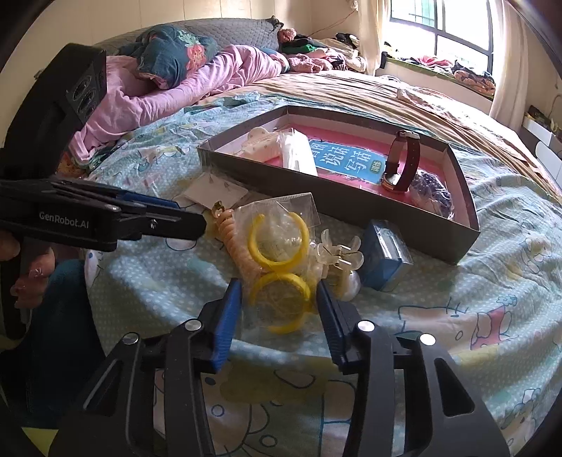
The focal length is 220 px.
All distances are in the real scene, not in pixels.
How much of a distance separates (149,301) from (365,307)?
14.1 centimetres

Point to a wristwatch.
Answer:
(402, 169)

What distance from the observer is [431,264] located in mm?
143

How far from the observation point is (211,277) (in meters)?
0.14

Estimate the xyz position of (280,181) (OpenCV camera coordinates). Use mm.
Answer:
(2, -45, 191)

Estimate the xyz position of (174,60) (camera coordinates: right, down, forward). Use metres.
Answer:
(-0.302, -0.492, 0.420)

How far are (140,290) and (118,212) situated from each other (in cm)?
7.6

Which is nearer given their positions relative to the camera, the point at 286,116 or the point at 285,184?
the point at 285,184

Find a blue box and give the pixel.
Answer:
(384,254)

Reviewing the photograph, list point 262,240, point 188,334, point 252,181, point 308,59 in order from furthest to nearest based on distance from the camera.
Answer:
point 308,59 > point 252,181 > point 262,240 > point 188,334

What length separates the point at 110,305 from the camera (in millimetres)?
144

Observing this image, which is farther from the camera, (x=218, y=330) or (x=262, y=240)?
(x=262, y=240)

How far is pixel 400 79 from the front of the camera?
1.81m

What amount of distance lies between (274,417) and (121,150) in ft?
1.73

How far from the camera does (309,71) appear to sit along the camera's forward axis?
116.6 cm

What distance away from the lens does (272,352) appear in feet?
0.31

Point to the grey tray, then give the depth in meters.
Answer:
(351, 207), 0.170 meters

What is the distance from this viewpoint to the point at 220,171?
0.742ft

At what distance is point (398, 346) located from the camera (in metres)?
0.07

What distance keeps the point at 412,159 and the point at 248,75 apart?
1014mm
